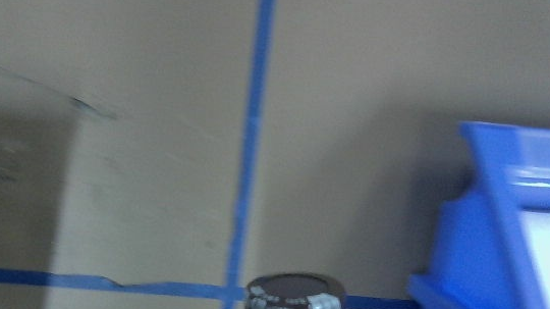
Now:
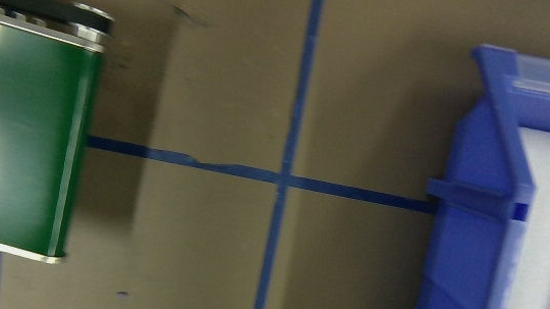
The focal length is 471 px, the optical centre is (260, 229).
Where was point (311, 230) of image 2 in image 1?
out of view
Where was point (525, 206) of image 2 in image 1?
moved
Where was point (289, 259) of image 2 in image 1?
out of view
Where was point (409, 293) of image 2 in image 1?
out of view
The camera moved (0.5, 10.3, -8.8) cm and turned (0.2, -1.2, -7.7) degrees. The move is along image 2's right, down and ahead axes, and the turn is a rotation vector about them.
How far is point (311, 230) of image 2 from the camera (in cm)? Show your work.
Same point in image 1: out of view, so can't triangulate
Depth by eye: about 42.6 cm
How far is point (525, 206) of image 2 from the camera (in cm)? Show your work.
Same point in image 1: it moved, so can't triangulate
Depth by eye: about 28.4 cm
